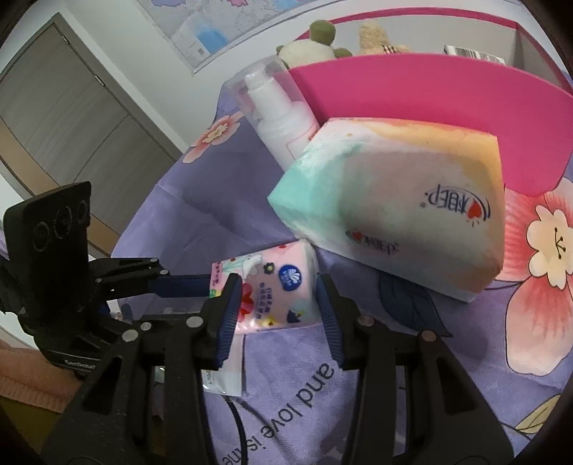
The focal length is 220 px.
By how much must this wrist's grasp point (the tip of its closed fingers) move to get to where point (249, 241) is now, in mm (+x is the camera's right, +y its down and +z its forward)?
(-28, -22, 66)

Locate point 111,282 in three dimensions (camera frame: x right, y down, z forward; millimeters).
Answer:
(-128, 44, 130)

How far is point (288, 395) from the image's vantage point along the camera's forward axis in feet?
0.348

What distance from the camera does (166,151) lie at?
120.3 centimetres

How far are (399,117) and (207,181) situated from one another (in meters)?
0.263

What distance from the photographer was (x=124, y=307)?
23.8 cm

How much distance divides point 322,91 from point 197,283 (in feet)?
0.571

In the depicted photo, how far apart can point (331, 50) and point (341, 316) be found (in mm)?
223

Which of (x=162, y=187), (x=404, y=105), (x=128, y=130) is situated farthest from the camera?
(x=128, y=130)

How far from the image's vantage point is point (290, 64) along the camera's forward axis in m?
0.170

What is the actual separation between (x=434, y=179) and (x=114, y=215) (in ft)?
4.830

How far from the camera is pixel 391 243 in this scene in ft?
0.284

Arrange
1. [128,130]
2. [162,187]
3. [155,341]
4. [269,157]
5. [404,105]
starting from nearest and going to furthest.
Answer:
1. [155,341]
2. [404,105]
3. [269,157]
4. [162,187]
5. [128,130]

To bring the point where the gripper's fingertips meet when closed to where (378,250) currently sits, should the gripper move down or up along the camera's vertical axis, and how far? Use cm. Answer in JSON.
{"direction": "up", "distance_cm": 2.4}

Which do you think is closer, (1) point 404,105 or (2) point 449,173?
(2) point 449,173

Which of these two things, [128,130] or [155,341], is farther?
[128,130]

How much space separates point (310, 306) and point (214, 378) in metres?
0.088

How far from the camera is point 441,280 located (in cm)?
8.2

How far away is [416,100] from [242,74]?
0.381 ft

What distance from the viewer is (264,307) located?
0.408 ft

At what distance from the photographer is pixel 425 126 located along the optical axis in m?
0.097

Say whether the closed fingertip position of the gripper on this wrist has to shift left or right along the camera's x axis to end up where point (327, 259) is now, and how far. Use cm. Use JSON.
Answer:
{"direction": "right", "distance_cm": 3.1}

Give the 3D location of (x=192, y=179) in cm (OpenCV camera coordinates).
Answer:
(-14.3, -7.6, 34.1)

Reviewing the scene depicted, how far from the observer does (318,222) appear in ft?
0.369

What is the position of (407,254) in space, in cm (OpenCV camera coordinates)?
(5.7, 1.3, 8.5)

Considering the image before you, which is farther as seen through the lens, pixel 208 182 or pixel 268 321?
pixel 208 182

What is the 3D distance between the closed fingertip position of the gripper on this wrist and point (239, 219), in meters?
0.108
